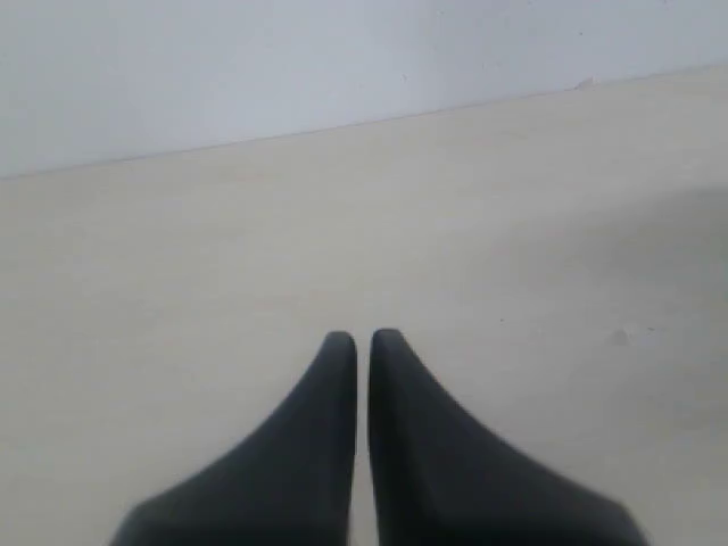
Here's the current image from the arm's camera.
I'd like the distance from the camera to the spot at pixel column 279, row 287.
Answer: 0.431 m, roughly.
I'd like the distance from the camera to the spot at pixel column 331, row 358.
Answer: 0.101 m, roughly.
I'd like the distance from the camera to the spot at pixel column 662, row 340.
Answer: 0.344 m, roughly.
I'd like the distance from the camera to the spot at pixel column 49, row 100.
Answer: 0.613 m, roughly.
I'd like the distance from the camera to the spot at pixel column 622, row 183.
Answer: 0.493 m, roughly.
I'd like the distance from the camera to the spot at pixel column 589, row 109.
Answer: 0.632 m, roughly.
